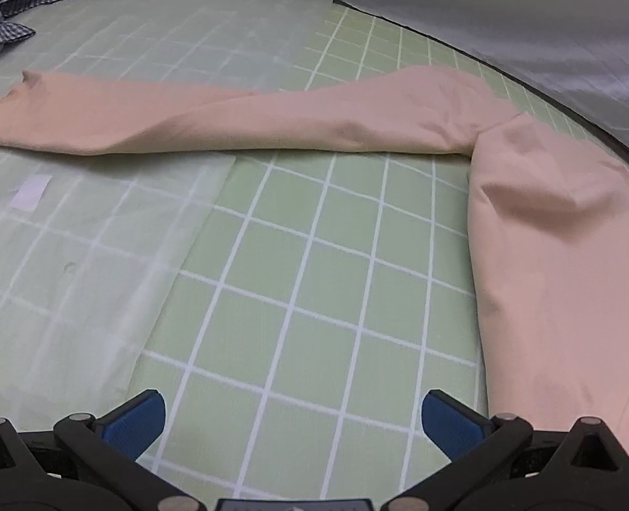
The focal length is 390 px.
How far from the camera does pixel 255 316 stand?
0.639 feet

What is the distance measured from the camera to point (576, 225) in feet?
1.00

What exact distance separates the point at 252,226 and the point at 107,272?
8.6cm

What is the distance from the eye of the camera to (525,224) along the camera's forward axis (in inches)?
11.15

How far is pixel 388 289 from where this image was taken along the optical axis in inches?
8.75

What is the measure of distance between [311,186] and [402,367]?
12.6cm

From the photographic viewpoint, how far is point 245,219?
0.23 meters

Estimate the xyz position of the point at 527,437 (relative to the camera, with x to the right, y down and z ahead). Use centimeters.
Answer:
(5.4, 4.3, 7.9)

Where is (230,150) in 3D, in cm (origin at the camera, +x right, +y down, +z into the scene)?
(-5.5, -7.2, 25.3)

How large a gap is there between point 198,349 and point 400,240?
5.52 inches

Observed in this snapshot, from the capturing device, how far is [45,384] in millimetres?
148

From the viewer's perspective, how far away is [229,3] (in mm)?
395

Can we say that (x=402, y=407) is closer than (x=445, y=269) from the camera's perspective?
Yes

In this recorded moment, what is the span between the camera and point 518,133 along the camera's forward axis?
30.3cm

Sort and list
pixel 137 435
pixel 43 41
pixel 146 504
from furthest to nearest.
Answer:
pixel 43 41 → pixel 137 435 → pixel 146 504

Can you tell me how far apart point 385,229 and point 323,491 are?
0.521 feet

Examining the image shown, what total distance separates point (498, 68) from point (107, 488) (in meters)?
0.60

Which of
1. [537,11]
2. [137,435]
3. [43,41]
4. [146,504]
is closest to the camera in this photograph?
[146,504]

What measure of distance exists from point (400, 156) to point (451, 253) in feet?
0.29

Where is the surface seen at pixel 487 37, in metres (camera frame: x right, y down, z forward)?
(0.241, -0.309, 0.444)

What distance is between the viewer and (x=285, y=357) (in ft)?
0.61

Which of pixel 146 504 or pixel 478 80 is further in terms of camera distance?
pixel 478 80

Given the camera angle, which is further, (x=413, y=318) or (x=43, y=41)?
(x=43, y=41)
